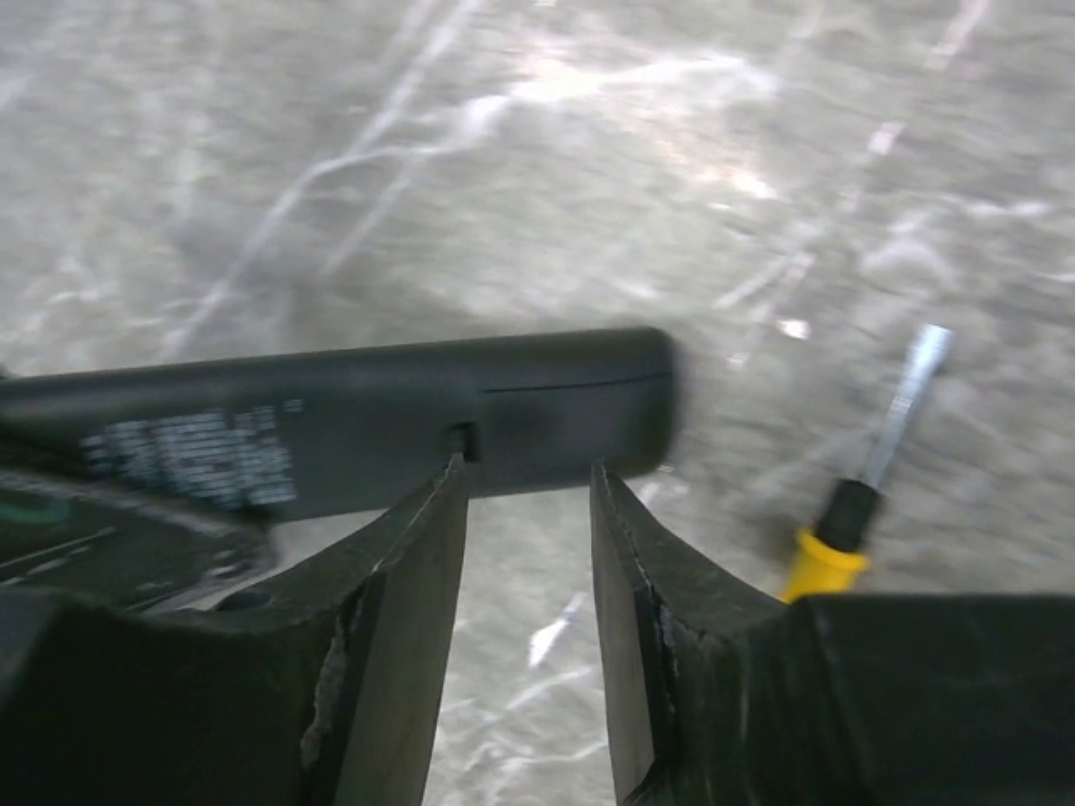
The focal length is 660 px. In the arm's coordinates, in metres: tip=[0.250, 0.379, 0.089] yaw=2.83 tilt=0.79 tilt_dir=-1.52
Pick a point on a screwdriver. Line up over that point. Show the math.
Screwdriver: at (830, 558)
Going straight down, the gripper lands at: (575, 448)
Error right in the image ~ 0.069 m
Error up in the image ~ -0.032 m
Image right, in the arm's axes = (cos(yaw), sin(yaw)) = (cos(2.83), sin(2.83)) = (-0.952, 0.307)
Image up, in the arm's axes = (-sin(yaw), cos(yaw)) = (-0.307, -0.952)
Move = error right * image right + error up * image up = 0.069 * (-0.952, 0.307) + (-0.032) * (-0.307, -0.952) = (-0.056, 0.052) m
Target = tip + move = (0.250, 0.379) + (-0.056, 0.052) = (0.194, 0.431) m
Length of the move = sqrt((-0.056)**2 + 0.052**2) = 0.076 m
Already lined up (within 0.02 m)? 0.076 >= 0.02, so no
